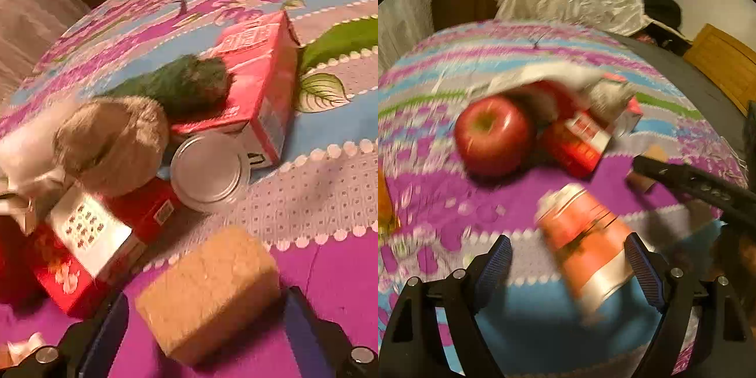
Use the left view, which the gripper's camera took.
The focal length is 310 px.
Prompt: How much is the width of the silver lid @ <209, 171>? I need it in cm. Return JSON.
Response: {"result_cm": 4.2}

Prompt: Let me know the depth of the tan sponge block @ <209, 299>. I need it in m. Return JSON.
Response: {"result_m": 0.106}

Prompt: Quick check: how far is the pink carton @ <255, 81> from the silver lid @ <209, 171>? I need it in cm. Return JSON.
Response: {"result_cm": 5.7}

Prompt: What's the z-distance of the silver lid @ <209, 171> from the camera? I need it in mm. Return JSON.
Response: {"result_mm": 159}

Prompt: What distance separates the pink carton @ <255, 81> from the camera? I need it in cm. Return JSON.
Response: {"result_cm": 15.9}

